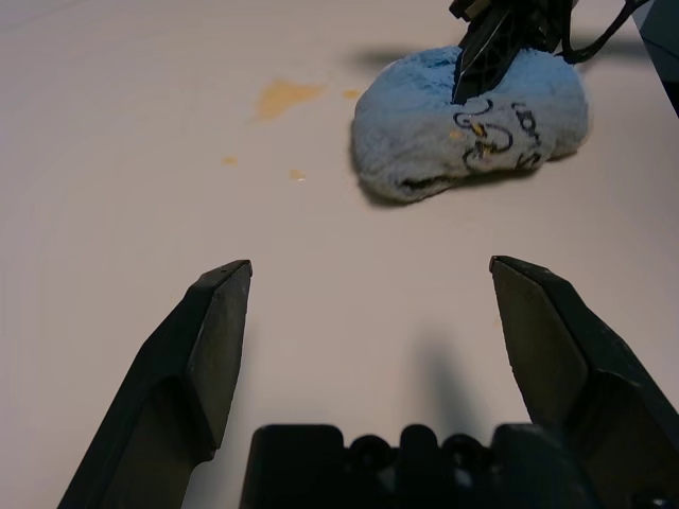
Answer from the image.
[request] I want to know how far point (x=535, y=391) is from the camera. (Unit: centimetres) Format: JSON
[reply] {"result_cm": 9.5}
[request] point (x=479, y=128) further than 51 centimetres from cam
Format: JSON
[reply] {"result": false}
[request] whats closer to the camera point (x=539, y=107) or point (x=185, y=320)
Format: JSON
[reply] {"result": "point (x=185, y=320)"}
